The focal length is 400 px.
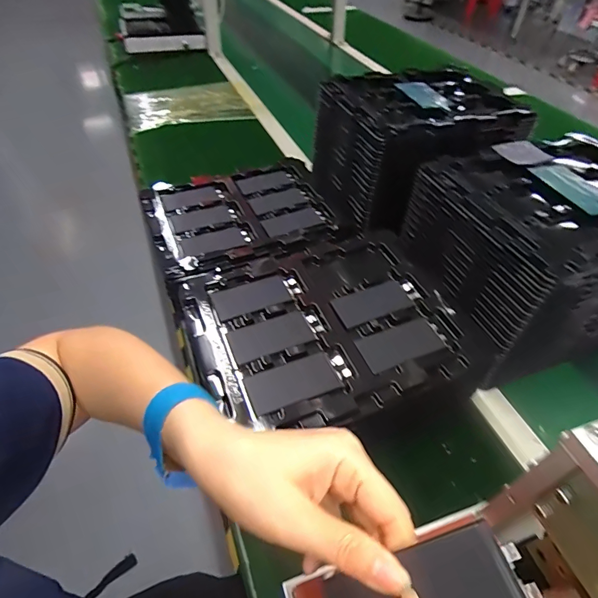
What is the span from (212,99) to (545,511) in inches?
44.86

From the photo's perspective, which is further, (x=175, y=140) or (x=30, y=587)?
(x=175, y=140)

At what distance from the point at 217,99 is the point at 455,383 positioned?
0.977 m

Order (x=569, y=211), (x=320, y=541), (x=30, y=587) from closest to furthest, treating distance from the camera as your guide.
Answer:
(x=320, y=541) < (x=30, y=587) < (x=569, y=211)

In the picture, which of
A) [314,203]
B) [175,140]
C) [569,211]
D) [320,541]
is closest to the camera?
[320,541]

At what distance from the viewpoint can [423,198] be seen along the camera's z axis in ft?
1.648

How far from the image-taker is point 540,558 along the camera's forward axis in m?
0.252

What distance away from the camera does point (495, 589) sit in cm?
16.7

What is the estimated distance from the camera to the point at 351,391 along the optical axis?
0.362m

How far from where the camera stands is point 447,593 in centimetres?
17.2

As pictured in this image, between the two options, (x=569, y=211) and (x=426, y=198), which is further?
(x=426, y=198)

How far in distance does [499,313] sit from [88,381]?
39.8 centimetres

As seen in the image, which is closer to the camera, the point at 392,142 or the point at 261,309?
the point at 261,309

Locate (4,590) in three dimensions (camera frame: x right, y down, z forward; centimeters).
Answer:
(-16.4, 16.2, 22.3)

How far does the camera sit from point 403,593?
177mm

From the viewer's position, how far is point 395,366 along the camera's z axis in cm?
38.5

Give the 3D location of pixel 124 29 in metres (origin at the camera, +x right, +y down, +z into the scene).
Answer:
(-0.598, -0.923, 1.378)

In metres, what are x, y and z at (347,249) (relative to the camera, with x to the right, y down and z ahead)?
(0.061, -0.062, 0.504)

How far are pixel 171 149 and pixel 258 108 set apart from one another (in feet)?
0.832

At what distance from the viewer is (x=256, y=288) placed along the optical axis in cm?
45.8

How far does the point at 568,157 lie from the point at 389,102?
0.847 feet

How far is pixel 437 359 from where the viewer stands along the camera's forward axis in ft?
1.287

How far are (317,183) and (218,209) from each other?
0.262 m
